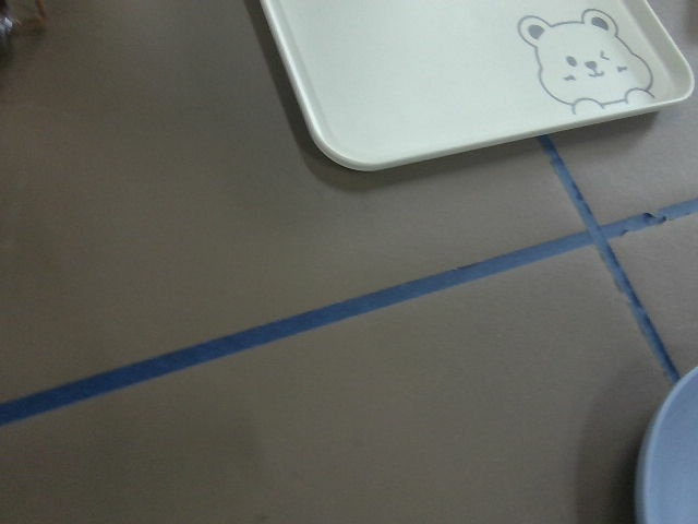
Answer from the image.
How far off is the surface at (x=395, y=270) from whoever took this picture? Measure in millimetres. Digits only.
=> 312
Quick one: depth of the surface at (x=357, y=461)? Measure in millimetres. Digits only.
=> 268
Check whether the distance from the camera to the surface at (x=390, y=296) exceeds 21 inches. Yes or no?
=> No.
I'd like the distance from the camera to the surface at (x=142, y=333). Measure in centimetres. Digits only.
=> 27.7
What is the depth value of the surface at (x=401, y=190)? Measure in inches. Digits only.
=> 13.1
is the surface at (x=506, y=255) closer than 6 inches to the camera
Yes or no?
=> No.
